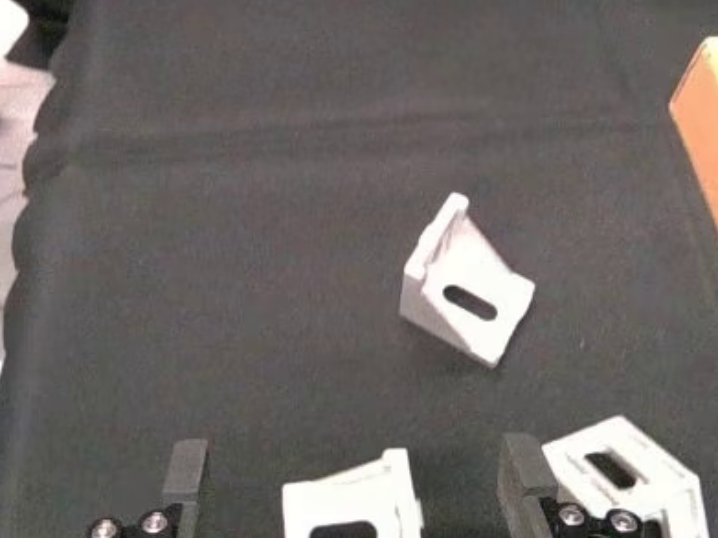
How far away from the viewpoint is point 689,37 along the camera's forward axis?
34.2 cm

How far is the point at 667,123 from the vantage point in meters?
0.319

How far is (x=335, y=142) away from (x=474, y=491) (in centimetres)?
15.1

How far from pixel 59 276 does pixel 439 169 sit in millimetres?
163

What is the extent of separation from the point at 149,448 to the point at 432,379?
104 mm

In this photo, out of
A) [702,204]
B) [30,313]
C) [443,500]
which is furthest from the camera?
[702,204]

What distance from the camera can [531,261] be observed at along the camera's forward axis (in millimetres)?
289

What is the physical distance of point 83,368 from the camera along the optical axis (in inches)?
10.55

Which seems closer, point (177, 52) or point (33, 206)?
point (33, 206)

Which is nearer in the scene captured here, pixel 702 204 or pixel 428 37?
pixel 702 204

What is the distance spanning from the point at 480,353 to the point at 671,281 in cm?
8.2

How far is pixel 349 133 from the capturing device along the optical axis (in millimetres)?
315

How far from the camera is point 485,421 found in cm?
26.2

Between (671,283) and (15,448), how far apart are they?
25.0 centimetres

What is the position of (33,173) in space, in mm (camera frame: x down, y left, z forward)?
(-43, 147, 313)

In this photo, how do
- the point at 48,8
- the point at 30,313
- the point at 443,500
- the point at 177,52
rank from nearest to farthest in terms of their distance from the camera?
the point at 443,500 → the point at 30,313 → the point at 177,52 → the point at 48,8

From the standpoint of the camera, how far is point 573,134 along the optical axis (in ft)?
1.037

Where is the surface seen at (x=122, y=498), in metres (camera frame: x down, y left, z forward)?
(0.078, 0.081, 0.248)

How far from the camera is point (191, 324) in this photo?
27.6 centimetres

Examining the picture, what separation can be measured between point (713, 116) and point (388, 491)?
19.1cm

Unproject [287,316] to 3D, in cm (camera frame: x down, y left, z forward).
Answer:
(1.8, 2.8, 27.8)

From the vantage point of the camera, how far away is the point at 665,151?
12.31 inches

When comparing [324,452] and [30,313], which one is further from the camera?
[30,313]
